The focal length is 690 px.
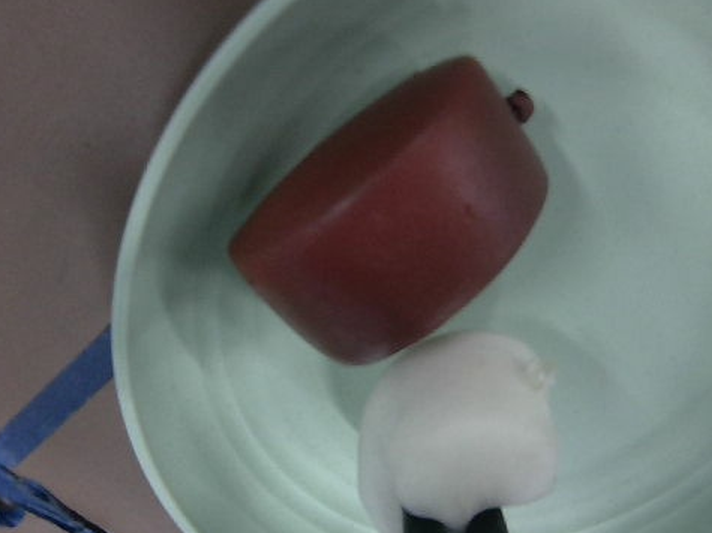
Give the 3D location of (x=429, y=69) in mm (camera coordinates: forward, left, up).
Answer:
(138, -15, 39)

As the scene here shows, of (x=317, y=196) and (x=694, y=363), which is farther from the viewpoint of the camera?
(x=694, y=363)

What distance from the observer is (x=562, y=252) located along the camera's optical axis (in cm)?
17.1

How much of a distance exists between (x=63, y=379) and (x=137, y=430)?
0.128 feet

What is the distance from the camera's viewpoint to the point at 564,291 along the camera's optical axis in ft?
0.577

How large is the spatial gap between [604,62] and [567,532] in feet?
0.456

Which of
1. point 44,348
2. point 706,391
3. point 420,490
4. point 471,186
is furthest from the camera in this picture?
point 706,391

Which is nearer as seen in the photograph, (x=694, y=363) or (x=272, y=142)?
(x=272, y=142)

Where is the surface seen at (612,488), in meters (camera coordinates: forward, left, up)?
(0.204, -0.077, -0.067)

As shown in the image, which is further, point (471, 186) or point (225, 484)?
point (225, 484)

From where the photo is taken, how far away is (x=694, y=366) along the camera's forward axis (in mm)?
190

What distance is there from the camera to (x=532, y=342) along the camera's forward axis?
7.15 inches

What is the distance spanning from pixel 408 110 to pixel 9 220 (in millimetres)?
93

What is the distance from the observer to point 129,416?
0.147 m

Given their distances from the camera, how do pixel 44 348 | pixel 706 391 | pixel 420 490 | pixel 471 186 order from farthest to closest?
pixel 706 391 > pixel 44 348 > pixel 420 490 > pixel 471 186

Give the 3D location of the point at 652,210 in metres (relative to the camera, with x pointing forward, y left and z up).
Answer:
(0.168, -0.073, 0.014)

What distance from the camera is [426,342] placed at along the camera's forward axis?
0.164m

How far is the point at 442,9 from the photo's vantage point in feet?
0.457

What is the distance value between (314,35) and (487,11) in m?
0.037

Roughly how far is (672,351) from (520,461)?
0.072m

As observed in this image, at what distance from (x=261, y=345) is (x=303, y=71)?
0.067 meters

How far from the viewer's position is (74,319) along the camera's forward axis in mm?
169

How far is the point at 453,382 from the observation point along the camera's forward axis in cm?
14.9
